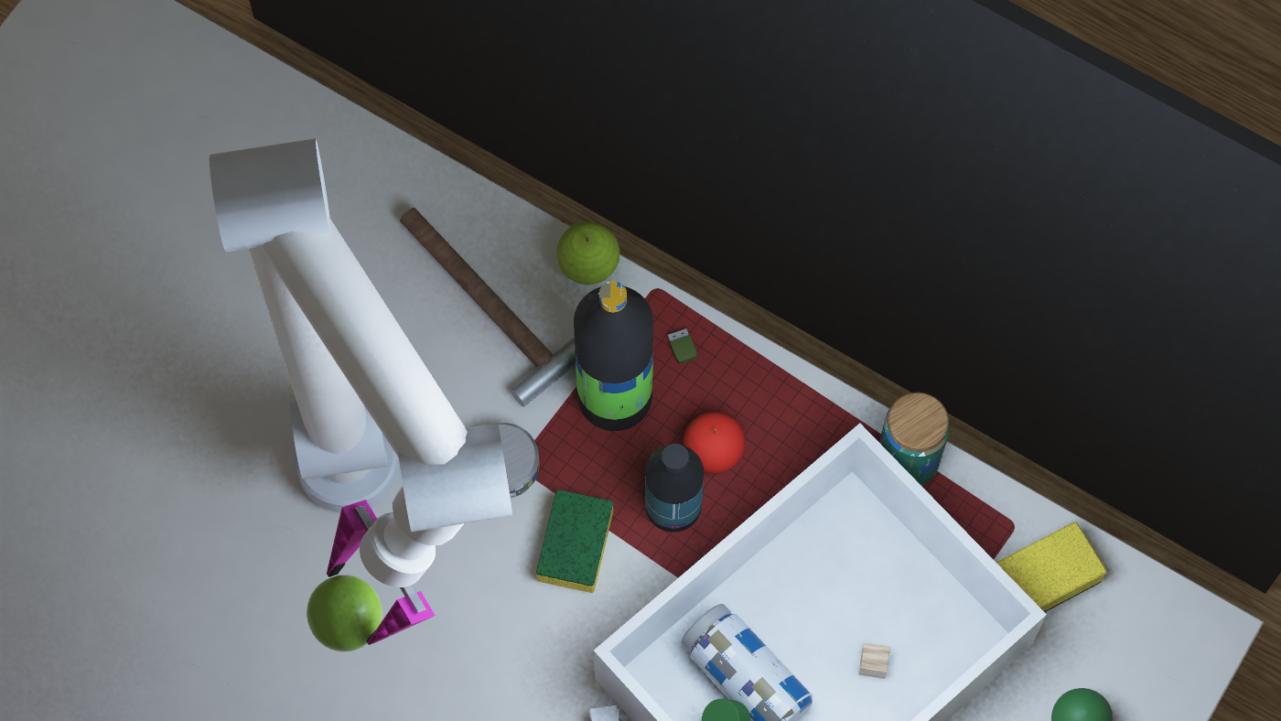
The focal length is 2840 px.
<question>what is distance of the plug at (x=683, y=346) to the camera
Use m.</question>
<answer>3.36</answer>
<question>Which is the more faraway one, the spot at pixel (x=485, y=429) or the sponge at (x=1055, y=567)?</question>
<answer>sponge at (x=1055, y=567)</answer>
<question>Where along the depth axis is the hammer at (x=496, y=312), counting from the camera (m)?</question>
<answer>3.36</answer>
